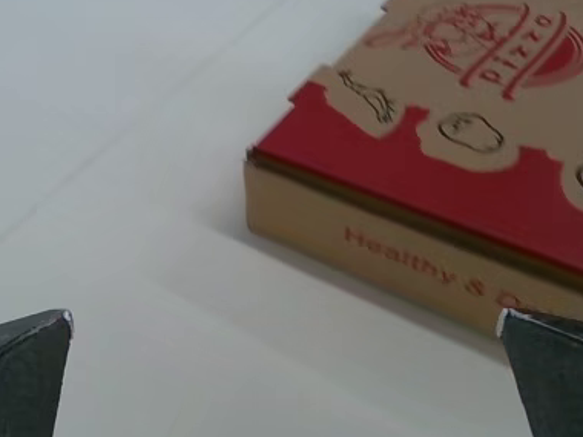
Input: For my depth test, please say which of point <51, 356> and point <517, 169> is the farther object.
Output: point <517, 169>
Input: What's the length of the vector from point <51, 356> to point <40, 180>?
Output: roughly 20.2 cm
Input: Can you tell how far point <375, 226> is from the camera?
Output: roughly 20.8 cm
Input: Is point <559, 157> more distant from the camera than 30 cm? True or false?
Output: false
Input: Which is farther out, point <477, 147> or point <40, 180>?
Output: point <40, 180>
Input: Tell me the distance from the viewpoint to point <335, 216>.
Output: roughly 21.5 cm
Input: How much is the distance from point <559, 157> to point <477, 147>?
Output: roughly 2.6 cm
